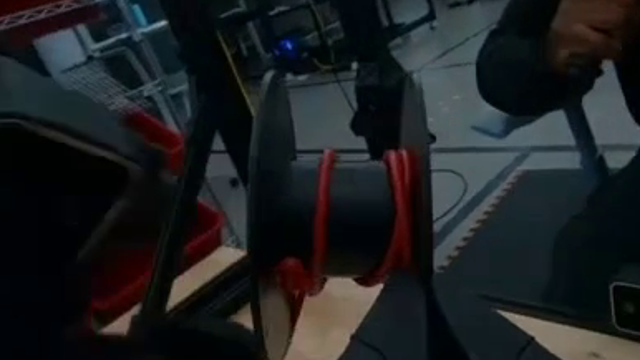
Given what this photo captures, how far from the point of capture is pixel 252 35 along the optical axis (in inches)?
217.62

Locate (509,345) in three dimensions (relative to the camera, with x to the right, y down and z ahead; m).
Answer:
(0.026, 0.023, 0.070)

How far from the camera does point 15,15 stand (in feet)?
5.66

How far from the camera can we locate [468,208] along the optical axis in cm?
232.1

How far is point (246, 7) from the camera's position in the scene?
5.49 meters

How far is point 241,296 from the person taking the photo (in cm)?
65.2

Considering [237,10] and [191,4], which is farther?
[237,10]

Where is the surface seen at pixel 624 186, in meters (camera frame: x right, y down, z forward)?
(0.464, 0.009, 0.767)

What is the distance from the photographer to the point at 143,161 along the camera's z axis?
0.562ft

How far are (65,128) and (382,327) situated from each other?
0.11 meters

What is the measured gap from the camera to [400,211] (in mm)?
121

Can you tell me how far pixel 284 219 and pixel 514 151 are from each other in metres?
2.77

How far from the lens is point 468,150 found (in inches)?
118.13

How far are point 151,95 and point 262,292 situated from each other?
237.9cm

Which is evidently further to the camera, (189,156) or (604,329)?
(189,156)

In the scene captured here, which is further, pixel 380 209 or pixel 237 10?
pixel 237 10

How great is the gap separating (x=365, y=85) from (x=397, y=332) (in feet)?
2.33

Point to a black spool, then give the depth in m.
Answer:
(342, 211), 0.124 m
